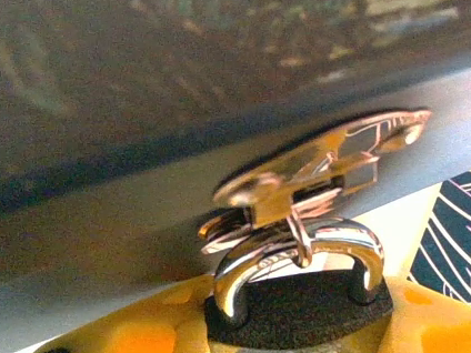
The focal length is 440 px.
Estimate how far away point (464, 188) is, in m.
0.630
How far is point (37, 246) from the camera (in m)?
0.050
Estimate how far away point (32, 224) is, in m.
0.044
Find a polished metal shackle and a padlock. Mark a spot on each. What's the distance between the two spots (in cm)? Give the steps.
Polished metal shackle: pixel (269, 246), depth ≈ 7.0 cm
Padlock: pixel (291, 335), depth ≈ 7.3 cm
Difference in the image plane ≈ 1.6 cm
Depth difference = 7.3 - 7.0 = 0.3 cm
Straight-line distance = √(difference in the image plane² + depth difference²) = √(1.6² + 0.3²) = 1.6 cm
